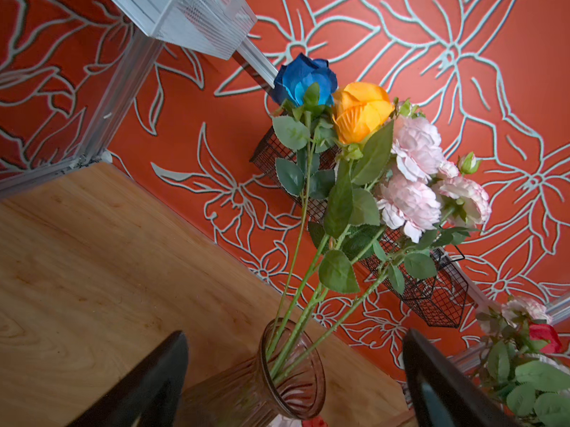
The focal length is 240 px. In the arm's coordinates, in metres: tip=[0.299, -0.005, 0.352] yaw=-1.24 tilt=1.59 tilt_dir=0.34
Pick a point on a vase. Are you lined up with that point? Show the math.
Vase: at (239, 397)
Going straight down, the gripper lands: below the image
Error right in the image: about 0.101 m
Error up in the image: about 0.094 m
Image right, in the arm's axes = (cos(yaw), sin(yaw)) = (cos(-1.24), sin(-1.24)) = (0.325, -0.946)
Image up, in the arm's axes = (-sin(yaw), cos(yaw)) = (0.946, 0.325)
Move = error right * image right + error up * image up = 0.101 * (0.325, -0.946) + 0.094 * (0.946, 0.325) = (0.122, -0.065) m
Target = tip + move = (0.299, -0.005) + (0.122, -0.065) = (0.421, -0.070) m
Distance to move = sqrt(0.122^2 + (-0.065)^2) = 0.138 m
Lined up (within 0.02 m)? 0.138 >= 0.02, so no
